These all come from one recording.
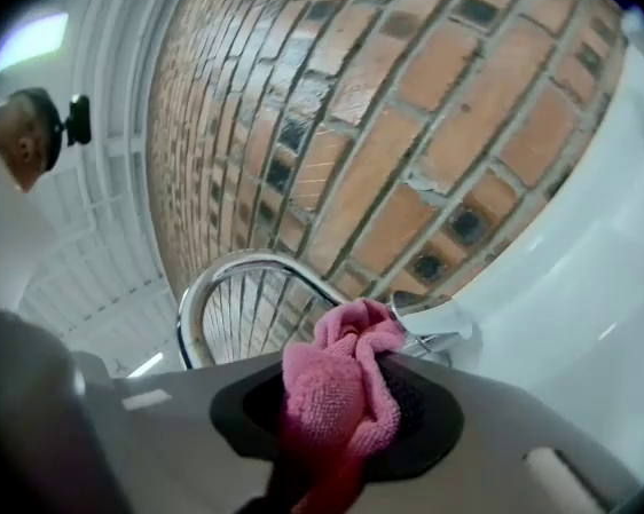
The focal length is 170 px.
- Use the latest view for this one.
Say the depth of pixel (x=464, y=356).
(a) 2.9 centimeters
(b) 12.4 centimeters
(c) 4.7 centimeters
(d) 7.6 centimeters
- b
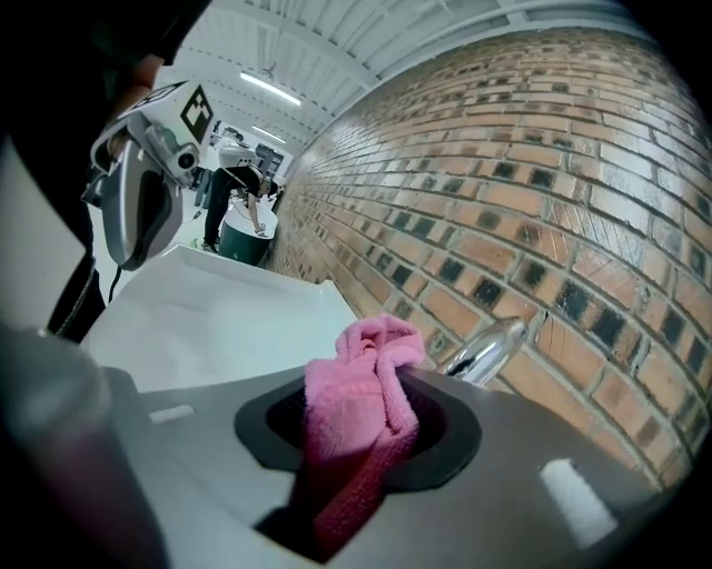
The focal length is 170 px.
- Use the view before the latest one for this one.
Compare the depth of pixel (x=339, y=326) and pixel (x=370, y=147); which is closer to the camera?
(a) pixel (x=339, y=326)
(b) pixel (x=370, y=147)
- a
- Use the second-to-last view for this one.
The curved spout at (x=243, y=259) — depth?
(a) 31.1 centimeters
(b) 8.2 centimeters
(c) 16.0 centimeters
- c
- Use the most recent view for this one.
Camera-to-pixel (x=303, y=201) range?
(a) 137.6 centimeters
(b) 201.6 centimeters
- a
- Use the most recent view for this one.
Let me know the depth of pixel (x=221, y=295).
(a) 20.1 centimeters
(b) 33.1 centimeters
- b
